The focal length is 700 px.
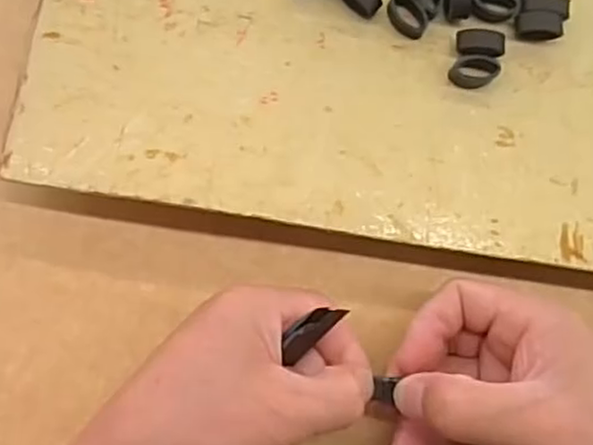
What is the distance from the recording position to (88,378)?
12.34 inches

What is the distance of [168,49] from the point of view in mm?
314

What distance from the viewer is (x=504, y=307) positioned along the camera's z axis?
0.289 meters

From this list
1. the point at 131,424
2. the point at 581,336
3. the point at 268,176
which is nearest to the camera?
the point at 131,424

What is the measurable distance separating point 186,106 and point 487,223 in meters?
0.142

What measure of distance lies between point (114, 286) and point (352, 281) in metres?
0.110

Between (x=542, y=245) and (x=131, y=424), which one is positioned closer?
(x=131, y=424)

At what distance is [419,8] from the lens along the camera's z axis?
321 millimetres

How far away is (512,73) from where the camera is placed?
329 mm

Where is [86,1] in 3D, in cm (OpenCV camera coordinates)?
(-9.6, -10.1, 31.3)

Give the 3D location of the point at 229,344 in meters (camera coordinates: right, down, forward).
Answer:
(-0.024, 0.043, 0.256)

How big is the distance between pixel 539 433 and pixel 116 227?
0.637 ft

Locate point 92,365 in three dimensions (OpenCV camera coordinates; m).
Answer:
(-0.091, 0.063, 0.314)

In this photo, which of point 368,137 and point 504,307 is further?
point 368,137

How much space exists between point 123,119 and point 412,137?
5.11 inches

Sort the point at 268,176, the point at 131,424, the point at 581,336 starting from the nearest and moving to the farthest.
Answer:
the point at 131,424 → the point at 581,336 → the point at 268,176

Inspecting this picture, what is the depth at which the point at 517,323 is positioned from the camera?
284mm

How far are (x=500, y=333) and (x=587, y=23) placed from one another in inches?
6.17

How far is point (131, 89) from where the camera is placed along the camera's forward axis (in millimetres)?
307

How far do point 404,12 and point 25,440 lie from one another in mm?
257

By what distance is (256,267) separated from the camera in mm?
325

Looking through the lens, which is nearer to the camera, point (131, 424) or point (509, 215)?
point (131, 424)

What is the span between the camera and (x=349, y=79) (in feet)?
1.057
